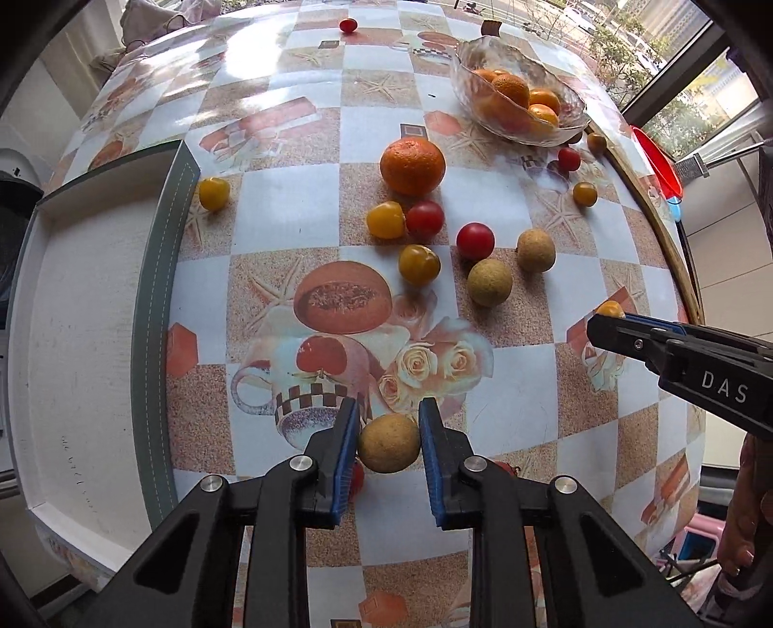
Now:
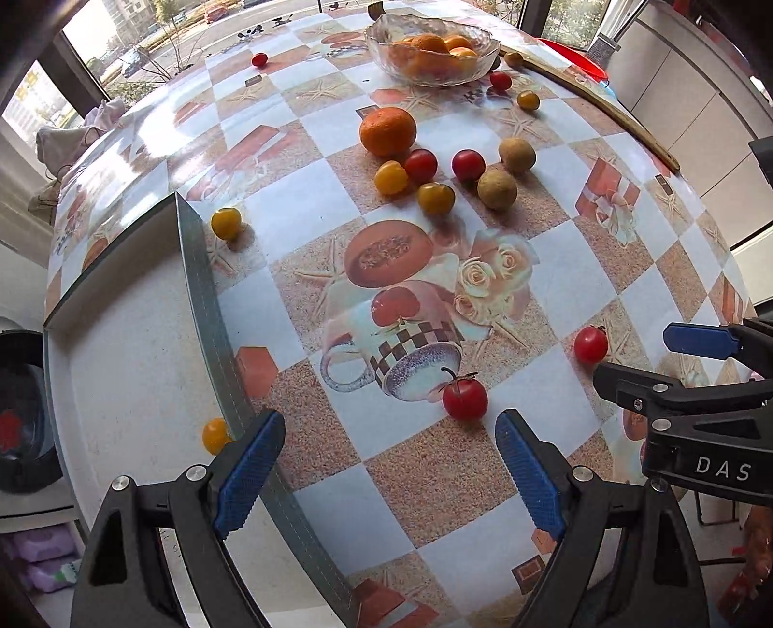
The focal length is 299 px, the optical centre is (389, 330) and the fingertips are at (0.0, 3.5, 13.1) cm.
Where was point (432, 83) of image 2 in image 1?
[495, 130]
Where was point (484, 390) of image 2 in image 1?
[363, 473]
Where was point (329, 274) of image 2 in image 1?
[278, 294]
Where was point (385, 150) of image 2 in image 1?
[398, 187]
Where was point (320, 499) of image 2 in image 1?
[191, 484]
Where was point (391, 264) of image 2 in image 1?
[339, 312]
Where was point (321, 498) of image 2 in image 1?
[192, 484]
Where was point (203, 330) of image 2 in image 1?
[144, 292]
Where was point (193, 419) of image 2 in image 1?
[115, 366]
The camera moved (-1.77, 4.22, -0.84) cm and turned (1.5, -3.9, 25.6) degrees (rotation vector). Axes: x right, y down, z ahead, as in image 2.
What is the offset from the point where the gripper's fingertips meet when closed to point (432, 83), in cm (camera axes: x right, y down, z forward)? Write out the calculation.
Same point in image 1: (495, 130)
Lens distortion: too large to triangulate
Depth ≈ 19.2 cm
Right of the camera ≈ 3.7 cm
Down from the camera ≈ -21.5 cm
Offset = (right, down, depth) - fingertips = (3.7, -21.5, 19.2) - (0.0, 3.5, 13.1) = (3.7, -25.0, 6.1) cm
Is that point where the fingertips would close? no
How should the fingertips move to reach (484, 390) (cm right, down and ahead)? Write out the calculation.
Same point in image 1: (363, 473)
Lens distortion: too large to triangulate
Depth ≈ 13.8 cm
Right of the camera ≈ 4.6 cm
Down from the camera ≈ 2.9 cm
Offset = (right, down, depth) - fingertips = (4.6, 2.9, 13.8) - (0.0, 3.5, 13.1) = (4.6, -0.6, 0.7) cm
Is that point where the fingertips would close? maybe
